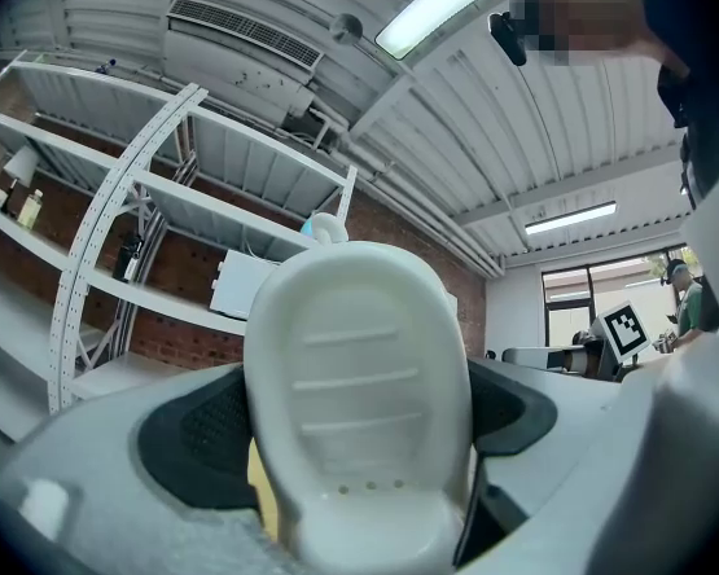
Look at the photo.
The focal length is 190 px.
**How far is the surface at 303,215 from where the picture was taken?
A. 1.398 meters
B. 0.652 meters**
A

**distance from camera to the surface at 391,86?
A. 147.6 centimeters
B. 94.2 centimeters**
B

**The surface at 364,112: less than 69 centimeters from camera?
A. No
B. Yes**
A

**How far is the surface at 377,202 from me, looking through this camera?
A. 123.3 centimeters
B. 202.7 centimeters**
B

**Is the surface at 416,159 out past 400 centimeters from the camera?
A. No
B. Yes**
A

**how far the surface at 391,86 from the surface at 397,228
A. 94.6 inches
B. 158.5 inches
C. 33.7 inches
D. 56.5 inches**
D

